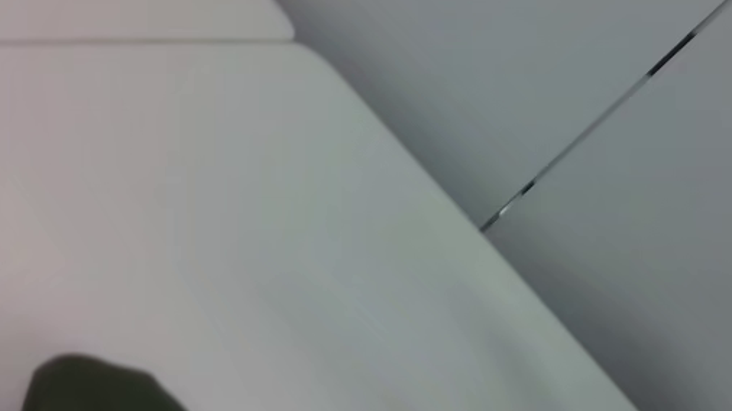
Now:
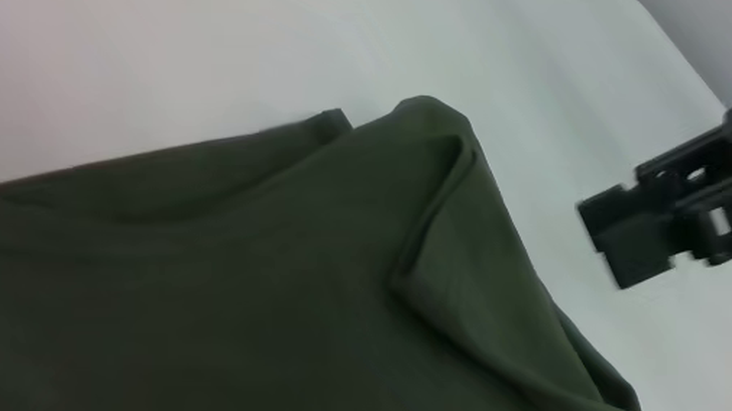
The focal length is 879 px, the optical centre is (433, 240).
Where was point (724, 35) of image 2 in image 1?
[425, 91]
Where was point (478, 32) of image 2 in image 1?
[18, 161]
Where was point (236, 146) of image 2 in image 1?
out of view
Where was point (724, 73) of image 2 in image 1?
[431, 136]
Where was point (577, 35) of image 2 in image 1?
[217, 124]
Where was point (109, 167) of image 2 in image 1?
out of view
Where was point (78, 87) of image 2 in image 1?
out of view
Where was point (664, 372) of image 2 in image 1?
out of view
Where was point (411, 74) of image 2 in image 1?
out of view
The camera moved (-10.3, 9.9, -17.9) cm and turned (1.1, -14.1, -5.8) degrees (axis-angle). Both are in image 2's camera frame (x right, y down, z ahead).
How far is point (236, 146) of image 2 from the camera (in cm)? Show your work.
Match in image 1: out of view, so can't triangulate
Estimated depth: about 36.4 cm
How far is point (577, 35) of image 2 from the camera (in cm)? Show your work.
Match in image 1: (217, 124)
Lens distortion: small
With the camera's turn undone = (217, 124) rotated by (-1.1, 14.1, 5.8) degrees = (449, 134)
Parallax in x = 449 - 577 = -128 px
Pixels from centre = 449 - 433 = 16 px
Depth = (focal length * move right - pixels from centre * move ahead) / parallax = (879 * (-10.3) - 16 * (-17.9)) / (-128) = (-9053.7 - (-286.4)) / (-128) = -8767.3 / (-128) = 68.5 cm
